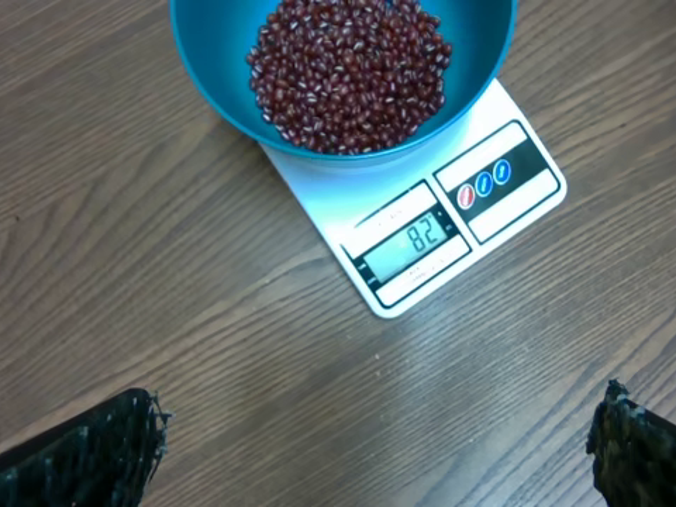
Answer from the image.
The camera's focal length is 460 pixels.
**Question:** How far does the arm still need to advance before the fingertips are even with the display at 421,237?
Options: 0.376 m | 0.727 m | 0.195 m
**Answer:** 0.195 m

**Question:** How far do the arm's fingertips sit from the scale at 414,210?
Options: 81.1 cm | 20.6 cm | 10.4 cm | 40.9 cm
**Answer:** 20.6 cm

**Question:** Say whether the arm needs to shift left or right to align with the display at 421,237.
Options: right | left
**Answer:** right

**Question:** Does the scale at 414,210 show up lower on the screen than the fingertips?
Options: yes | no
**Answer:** no

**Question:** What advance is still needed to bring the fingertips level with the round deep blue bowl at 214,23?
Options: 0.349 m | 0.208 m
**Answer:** 0.208 m

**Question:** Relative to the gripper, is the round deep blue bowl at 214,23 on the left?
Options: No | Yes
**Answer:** Yes

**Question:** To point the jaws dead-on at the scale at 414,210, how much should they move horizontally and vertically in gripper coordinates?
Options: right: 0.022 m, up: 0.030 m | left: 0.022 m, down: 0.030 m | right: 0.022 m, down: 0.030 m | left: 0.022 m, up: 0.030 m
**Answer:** right: 0.022 m, down: 0.030 m

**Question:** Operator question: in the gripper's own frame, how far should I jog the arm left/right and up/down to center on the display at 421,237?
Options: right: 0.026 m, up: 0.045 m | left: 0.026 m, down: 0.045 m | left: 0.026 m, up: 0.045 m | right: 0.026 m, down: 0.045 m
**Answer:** right: 0.026 m, down: 0.045 m

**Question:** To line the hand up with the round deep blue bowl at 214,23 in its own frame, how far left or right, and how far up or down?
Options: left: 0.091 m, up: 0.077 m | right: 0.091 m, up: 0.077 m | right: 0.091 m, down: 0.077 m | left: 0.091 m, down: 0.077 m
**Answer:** left: 0.091 m, up: 0.077 m

